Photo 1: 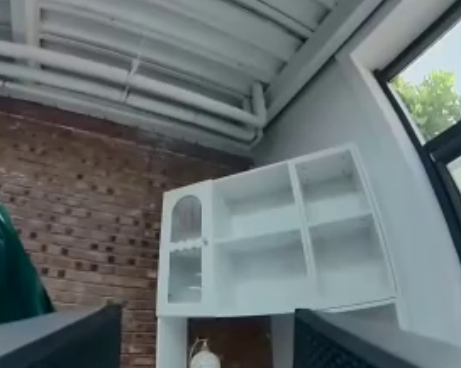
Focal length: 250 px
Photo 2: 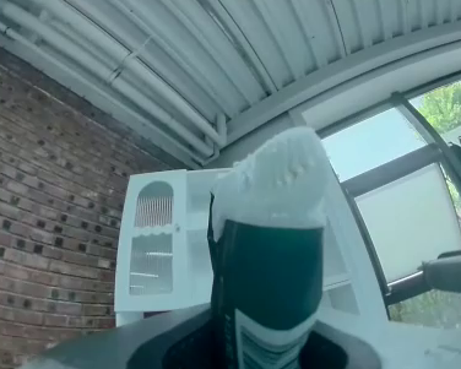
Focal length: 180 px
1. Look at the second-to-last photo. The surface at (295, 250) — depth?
The depth is 1.20 meters.
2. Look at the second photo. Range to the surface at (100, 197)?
About 0.95 meters.
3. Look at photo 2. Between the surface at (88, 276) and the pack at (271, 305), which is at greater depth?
It would be the surface at (88, 276).
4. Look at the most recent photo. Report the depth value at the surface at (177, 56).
Approximately 1.30 meters.
